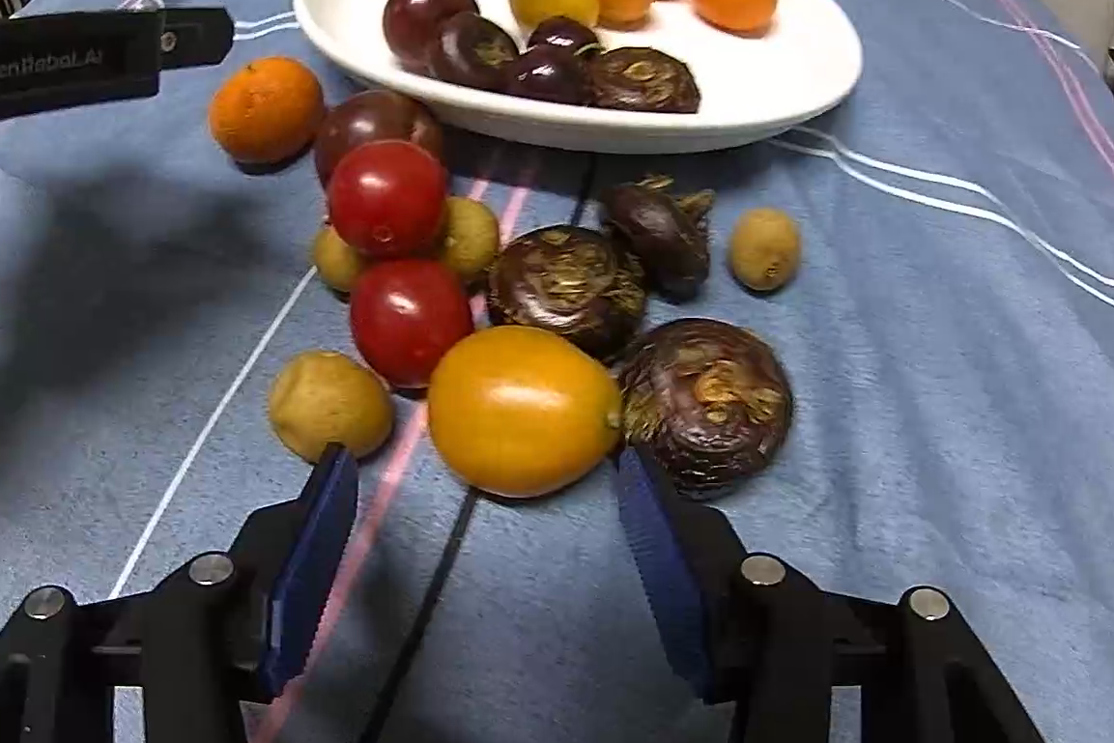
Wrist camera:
- From the camera's point of view, is the yellow-green fruit @ (767, 245) or the white plate @ (762, 84) farther away?
- The white plate.
- I'm curious how wide the small yellow fruit @ (521, 407) is. Give it in centimeters.
- 3.9 centimeters.
- Please determine how far apart the yellow-green fruit @ (767, 245) and the white plate @ (762, 84) are. Give it in centimeters.
- 11.1 centimeters.
- Range to the small yellow fruit @ (521, 407) (centimeters)?
- 11.3 centimeters.
